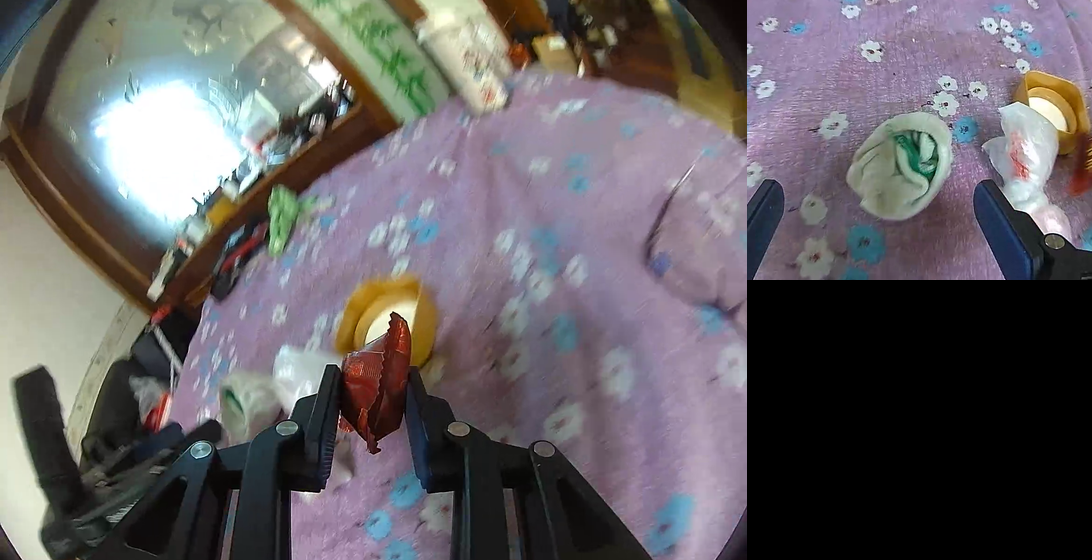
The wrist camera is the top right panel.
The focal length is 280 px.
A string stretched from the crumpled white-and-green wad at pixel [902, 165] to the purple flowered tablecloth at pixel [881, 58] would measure 138 mm.
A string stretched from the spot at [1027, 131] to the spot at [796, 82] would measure 192 mm.
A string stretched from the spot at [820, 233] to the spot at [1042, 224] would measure 135 mm.
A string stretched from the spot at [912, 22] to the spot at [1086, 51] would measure 232 mm.
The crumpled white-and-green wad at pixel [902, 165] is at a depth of 158 mm.
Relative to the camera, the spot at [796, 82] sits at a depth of 230 mm.
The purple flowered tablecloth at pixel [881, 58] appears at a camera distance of 259 mm.
